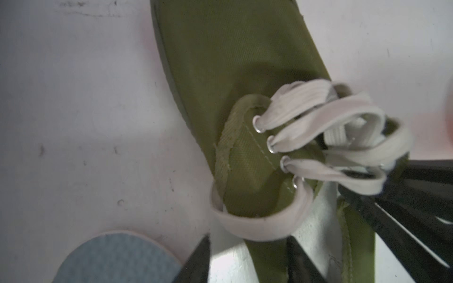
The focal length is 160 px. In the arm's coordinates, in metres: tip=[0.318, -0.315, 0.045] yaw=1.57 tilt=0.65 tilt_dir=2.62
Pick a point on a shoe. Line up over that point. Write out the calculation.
Shoe: pixel (282, 127)
Where the gripper would land: (223, 222)
Error right in the image ≈ 0.018 m
Error up in the image ≈ 0.060 m
Image right, in the arm's axes = (cos(yaw), sin(yaw)) = (cos(1.57), sin(1.57)) = (0.001, 1.000)
Image up, in the arm's axes = (-sin(yaw), cos(yaw)) = (-1.000, 0.001)
Move = error right × image right + error up × image up = 0.018 × (0.001, 1.000) + 0.060 × (-1.000, 0.001) = (-0.060, 0.018) m
Goal = tip + move = (0.318, -0.315) + (-0.060, 0.018) = (0.258, -0.297) m
Distance to move = √((-0.060)² + 0.018²) = 0.063 m
Lined up before the move (within 0.02 m)? 0.063 ≥ 0.02, so no
